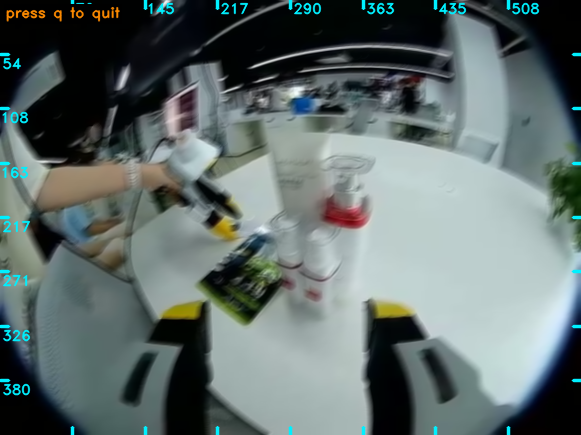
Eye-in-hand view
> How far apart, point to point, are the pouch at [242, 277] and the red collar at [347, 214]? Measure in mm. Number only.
183
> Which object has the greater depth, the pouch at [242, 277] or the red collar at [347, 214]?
pouch
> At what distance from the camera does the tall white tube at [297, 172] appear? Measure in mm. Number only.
161
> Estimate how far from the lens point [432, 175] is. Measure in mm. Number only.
465
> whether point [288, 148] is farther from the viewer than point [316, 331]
No
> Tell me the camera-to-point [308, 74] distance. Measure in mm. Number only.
4457
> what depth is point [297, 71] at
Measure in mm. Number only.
4384
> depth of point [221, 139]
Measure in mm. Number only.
3477
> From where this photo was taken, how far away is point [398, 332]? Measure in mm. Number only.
68
